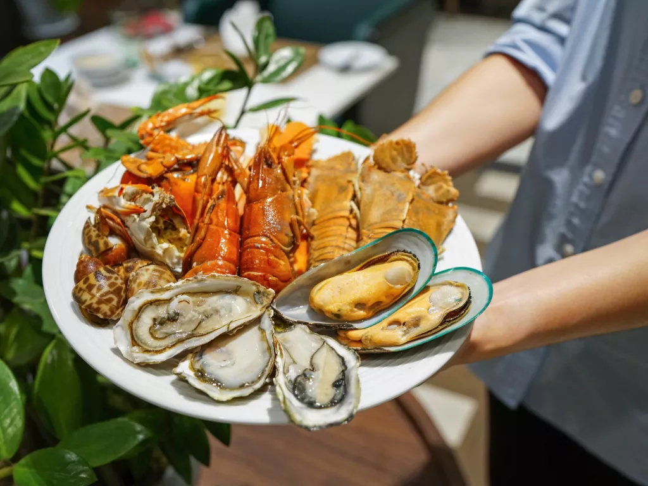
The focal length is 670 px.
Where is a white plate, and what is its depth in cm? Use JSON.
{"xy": [179, 392], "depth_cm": 39.5}
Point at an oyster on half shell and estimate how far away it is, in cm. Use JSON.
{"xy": [186, 316], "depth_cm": 44.0}
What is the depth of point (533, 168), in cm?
65.2
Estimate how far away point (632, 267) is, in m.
0.451
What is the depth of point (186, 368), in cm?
40.8
